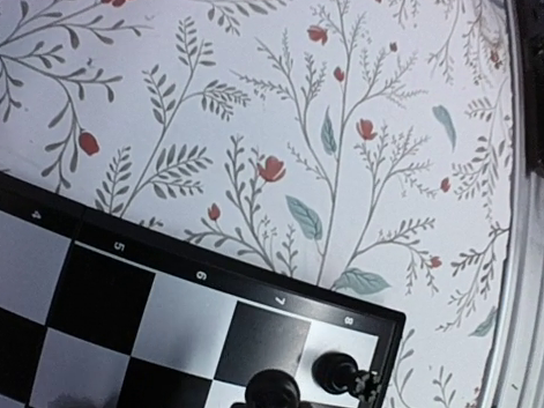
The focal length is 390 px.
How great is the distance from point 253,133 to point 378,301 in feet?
0.320

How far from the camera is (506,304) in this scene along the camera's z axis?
208 millimetres

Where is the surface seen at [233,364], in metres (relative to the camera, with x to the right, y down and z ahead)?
(-0.014, 0.059, 0.138)

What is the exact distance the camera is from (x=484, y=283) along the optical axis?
0.671 feet

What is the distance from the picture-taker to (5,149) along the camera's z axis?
137 mm

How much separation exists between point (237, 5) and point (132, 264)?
136mm

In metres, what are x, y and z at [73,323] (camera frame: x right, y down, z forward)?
(-0.070, 0.041, 0.122)

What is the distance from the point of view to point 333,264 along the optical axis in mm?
175

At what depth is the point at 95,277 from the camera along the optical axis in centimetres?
12.8

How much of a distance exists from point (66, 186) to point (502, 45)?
1.007 feet

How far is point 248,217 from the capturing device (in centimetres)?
16.6

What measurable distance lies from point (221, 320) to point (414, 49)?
0.622 feet

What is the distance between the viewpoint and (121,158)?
15.3cm

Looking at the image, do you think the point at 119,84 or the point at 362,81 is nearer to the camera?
the point at 119,84

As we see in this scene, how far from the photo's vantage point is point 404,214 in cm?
19.3

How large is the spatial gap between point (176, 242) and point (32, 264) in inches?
2.12

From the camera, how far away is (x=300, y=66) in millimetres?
188

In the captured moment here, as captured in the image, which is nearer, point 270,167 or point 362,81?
point 270,167

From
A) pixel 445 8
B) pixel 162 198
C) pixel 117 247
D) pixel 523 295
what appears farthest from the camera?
pixel 445 8

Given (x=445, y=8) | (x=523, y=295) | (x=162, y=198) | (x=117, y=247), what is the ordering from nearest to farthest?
(x=117, y=247), (x=162, y=198), (x=523, y=295), (x=445, y=8)

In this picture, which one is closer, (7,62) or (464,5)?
(7,62)

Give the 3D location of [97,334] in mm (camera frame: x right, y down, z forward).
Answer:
(-61, 45, 124)

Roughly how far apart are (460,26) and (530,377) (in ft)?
0.812
